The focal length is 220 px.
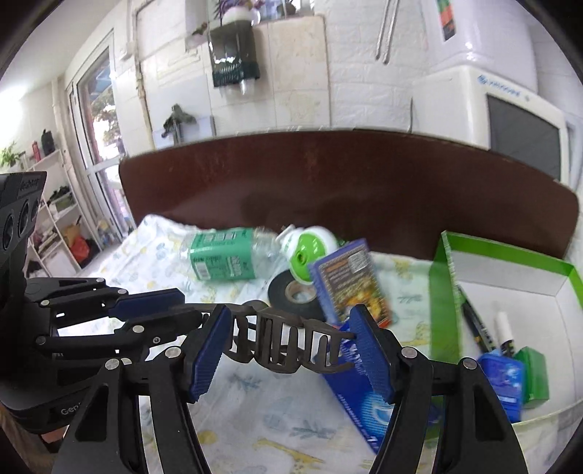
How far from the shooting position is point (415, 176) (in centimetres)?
19.3

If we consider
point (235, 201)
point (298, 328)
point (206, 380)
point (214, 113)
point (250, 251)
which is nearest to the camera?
point (206, 380)

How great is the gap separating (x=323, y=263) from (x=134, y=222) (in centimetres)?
48.0

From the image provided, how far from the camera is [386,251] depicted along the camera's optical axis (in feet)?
0.834

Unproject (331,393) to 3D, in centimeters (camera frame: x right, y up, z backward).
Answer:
(3.4, -11.9, -15.6)

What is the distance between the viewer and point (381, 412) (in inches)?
4.76

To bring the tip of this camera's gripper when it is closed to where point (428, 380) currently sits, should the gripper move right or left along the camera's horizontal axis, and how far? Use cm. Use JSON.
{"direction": "right", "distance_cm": 4.4}

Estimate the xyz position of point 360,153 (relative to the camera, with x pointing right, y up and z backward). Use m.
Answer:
(0.071, 0.096, -0.203)

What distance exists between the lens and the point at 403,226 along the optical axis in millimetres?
228

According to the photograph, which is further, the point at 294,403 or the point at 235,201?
the point at 235,201

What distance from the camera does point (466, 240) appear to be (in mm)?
193

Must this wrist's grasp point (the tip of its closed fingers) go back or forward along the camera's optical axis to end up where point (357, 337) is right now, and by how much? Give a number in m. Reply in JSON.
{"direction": "back", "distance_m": 0.033}

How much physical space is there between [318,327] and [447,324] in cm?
12.3

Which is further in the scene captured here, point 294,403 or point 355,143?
point 355,143

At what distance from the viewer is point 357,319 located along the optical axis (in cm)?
10.1

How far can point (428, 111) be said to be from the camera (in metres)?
0.325

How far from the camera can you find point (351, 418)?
5.25 inches

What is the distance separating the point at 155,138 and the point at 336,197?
1.018 m

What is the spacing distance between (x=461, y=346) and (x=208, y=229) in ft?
1.178

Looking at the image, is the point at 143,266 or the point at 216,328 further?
the point at 143,266

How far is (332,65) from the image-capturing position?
1.670ft

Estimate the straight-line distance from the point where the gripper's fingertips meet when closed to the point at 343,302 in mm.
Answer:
68

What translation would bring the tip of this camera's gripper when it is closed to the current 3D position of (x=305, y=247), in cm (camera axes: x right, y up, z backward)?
(1.4, 3.8, -8.2)

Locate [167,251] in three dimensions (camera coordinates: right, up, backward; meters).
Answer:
(-0.211, -0.004, -0.345)

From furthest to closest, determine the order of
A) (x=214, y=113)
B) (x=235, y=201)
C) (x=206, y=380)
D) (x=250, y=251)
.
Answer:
(x=214, y=113) → (x=235, y=201) → (x=250, y=251) → (x=206, y=380)

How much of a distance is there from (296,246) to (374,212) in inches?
3.76

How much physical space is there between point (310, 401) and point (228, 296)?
151 mm
